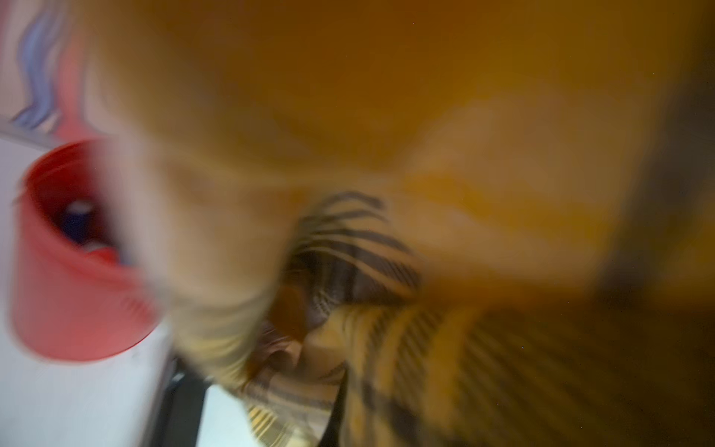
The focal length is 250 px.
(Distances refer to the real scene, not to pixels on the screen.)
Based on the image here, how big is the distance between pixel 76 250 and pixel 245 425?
0.786 feet

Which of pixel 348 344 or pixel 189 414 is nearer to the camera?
pixel 348 344

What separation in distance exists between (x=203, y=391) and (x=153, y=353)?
0.07m

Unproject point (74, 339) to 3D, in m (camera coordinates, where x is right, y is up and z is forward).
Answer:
(-0.214, -0.084, 0.187)

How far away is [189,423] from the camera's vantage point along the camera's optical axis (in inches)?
8.50

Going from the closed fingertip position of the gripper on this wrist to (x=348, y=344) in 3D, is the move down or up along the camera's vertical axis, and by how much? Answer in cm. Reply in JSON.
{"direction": "up", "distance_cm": 2.8}

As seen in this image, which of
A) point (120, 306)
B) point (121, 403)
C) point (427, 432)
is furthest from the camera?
point (121, 403)

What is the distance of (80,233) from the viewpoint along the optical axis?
202 millimetres

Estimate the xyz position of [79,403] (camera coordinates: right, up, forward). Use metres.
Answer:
(-0.228, -0.140, 0.204)

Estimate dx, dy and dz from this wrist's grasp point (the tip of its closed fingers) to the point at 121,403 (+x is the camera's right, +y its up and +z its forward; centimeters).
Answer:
(-20.9, -10.1, 12.3)

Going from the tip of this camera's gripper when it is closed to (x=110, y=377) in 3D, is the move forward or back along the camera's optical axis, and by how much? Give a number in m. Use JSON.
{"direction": "forward", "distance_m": 0.127}

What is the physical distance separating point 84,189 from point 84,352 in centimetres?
12.3

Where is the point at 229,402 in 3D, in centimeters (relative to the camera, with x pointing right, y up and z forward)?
(-14.1, -18.7, 27.3)

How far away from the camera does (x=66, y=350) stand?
196mm

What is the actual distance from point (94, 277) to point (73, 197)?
94mm

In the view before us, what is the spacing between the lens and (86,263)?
0.14 metres

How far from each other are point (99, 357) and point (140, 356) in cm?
3.2

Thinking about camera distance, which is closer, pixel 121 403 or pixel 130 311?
pixel 130 311

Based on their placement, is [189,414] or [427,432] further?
[189,414]

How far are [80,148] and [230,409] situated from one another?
10.36 inches

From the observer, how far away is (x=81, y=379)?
211mm

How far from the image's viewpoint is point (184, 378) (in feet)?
0.75

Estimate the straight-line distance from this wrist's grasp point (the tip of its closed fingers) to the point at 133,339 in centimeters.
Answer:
24.6

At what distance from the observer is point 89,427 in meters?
0.20

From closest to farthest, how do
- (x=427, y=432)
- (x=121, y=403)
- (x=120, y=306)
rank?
(x=427, y=432) < (x=120, y=306) < (x=121, y=403)

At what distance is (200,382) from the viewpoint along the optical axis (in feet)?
0.77

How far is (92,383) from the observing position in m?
0.21
